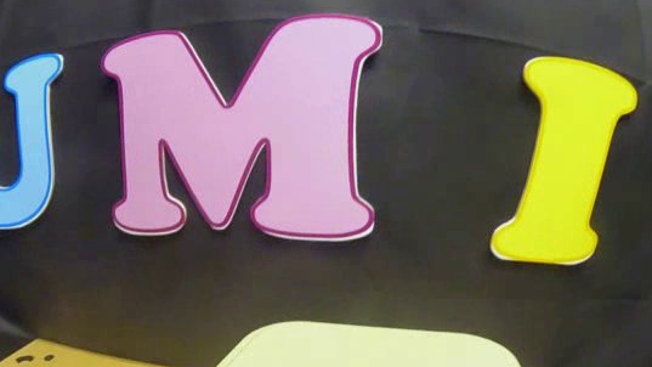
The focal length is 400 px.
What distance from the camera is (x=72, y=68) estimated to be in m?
0.450

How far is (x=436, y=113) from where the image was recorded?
439mm

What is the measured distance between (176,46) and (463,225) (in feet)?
1.435

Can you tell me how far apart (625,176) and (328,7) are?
0.449m

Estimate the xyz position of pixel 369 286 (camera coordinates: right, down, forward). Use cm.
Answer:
(5.8, 15.3, 49.9)

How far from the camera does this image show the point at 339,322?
518 millimetres

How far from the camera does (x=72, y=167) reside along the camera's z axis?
48.6 cm

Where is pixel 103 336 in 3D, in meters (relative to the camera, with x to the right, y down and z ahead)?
(-0.428, 0.298, 0.600)

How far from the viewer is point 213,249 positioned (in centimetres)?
50.6

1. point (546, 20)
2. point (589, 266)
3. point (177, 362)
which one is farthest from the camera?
point (177, 362)

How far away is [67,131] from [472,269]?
0.606m

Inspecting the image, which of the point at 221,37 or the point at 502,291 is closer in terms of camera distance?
the point at 221,37

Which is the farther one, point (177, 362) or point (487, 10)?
point (177, 362)

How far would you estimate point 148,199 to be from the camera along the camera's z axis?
49.1cm

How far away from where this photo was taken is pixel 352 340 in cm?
28.1

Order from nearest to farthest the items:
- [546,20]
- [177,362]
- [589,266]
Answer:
[546,20]
[589,266]
[177,362]

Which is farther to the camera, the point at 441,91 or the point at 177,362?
the point at 177,362

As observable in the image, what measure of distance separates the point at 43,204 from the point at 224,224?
31.1cm

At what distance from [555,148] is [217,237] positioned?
1.474ft

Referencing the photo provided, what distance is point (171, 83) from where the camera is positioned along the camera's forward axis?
0.449m

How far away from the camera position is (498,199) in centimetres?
45.2

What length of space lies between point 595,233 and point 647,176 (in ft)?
0.418

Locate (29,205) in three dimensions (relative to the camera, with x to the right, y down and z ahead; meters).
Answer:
(-0.469, 0.008, 0.491)
